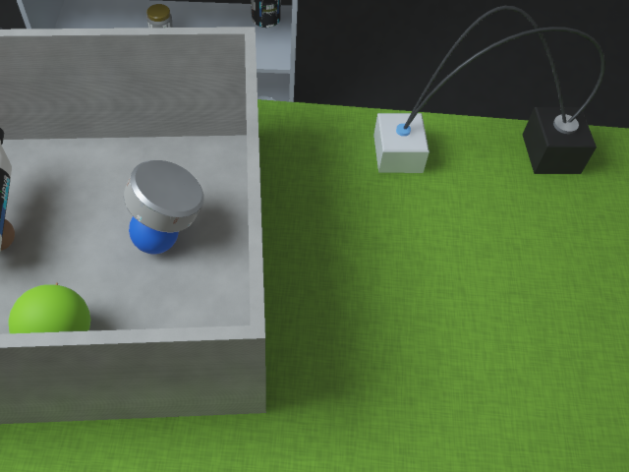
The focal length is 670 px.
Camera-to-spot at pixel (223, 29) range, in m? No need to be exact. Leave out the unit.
0.77
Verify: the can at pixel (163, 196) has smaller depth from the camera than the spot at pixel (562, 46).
Yes
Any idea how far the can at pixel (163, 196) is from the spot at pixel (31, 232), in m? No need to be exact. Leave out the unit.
0.19
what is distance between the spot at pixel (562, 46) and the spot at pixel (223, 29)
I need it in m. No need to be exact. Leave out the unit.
2.02
